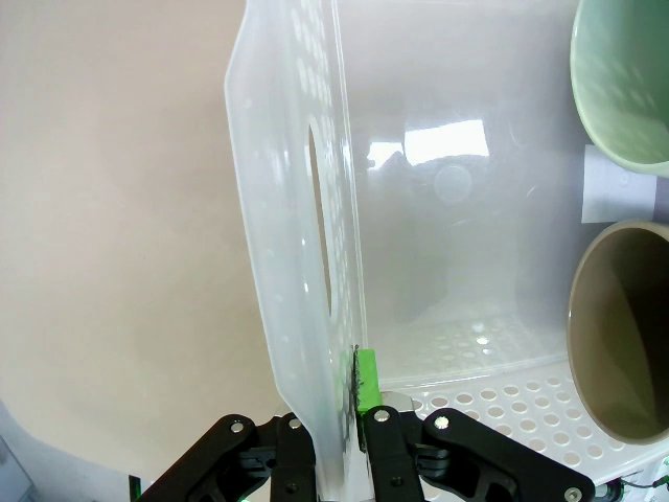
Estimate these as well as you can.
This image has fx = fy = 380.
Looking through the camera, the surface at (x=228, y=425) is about 9.6 cm away.
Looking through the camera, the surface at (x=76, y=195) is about 18.8 cm away.
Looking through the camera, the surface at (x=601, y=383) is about 16.6 cm away.
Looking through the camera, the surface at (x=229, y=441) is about 8.9 cm away.
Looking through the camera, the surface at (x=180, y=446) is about 25.3 cm away.
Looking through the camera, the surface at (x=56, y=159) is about 18.1 cm away.
